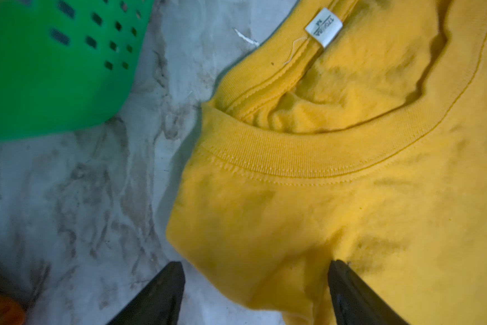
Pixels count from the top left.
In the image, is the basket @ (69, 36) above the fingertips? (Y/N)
Y.

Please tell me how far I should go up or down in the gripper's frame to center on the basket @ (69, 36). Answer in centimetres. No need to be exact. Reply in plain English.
In the gripper frame, the vertical correction needed to align with the basket @ (69, 36) is 10 centimetres up.

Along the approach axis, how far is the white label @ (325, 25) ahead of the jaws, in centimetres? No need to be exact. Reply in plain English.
The axial distance from the jaws to the white label @ (325, 25) is 6 centimetres.

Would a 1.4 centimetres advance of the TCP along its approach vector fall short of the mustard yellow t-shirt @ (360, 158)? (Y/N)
Y

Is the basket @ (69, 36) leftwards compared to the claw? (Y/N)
Y

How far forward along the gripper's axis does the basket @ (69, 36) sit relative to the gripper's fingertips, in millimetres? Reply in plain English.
The forward distance from the fingertips along the approach axis to the basket @ (69, 36) is 12 millimetres.

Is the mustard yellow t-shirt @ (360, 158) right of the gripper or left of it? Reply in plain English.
The lateral correction needed for the mustard yellow t-shirt @ (360, 158) is to the right.

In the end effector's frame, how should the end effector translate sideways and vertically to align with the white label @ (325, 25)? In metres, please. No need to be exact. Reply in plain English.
Aligning the claw with the white label @ (325, 25) in the gripper's own frame takes 0.04 metres to the right and 0.10 metres up.

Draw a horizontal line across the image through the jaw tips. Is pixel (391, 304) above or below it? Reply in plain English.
Pixel (391, 304) appears below the jaw tips in the image.

